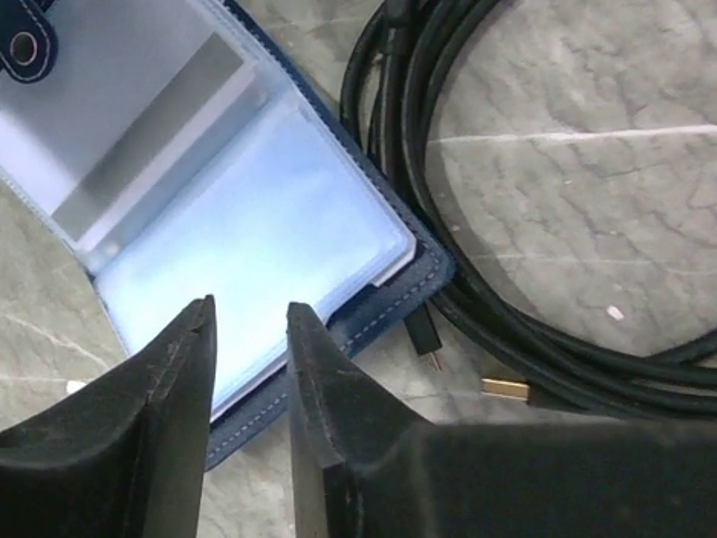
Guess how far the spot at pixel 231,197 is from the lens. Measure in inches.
About 7.9 in.
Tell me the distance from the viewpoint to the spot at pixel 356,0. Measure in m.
About 0.196 m.
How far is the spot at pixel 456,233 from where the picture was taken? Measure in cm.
About 20.0 cm.
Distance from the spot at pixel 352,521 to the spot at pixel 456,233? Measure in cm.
About 15.5 cm.
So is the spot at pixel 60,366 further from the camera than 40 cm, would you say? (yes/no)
No.
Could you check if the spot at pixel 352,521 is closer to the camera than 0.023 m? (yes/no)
No.
